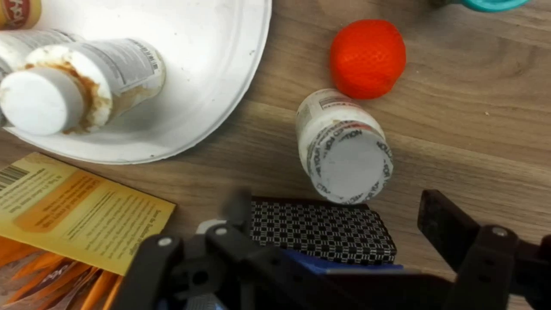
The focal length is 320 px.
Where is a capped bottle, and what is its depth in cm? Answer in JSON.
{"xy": [124, 71], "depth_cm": 15.7}
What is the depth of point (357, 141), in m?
0.136
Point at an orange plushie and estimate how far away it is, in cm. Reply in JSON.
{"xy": [367, 58], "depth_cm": 16.8}
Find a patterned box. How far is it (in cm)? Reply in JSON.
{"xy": [318, 230], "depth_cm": 20.8}
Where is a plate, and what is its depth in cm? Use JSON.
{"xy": [206, 85], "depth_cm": 20.7}
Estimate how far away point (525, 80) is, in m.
0.213
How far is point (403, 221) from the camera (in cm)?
25.8
